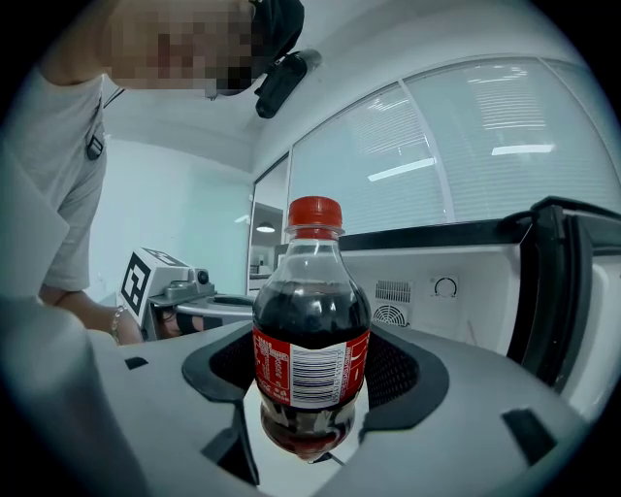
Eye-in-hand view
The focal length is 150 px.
By my estimate, the spot at pixel (205, 301) is twelve centimetres from the camera.
From where the picture was taken, the red plastic cap near (315, 212) is about eight centimetres away.
The drink bottle near (311, 319) appears at a camera distance of seven centimetres.
Comparing how far the spot at pixel (389, 377) and the spot at pixel (191, 206) are from the camera, the farther is the spot at pixel (191, 206).
In camera coordinates, the spot at pixel (183, 204) has a depth of one hundred thirty-five centimetres.
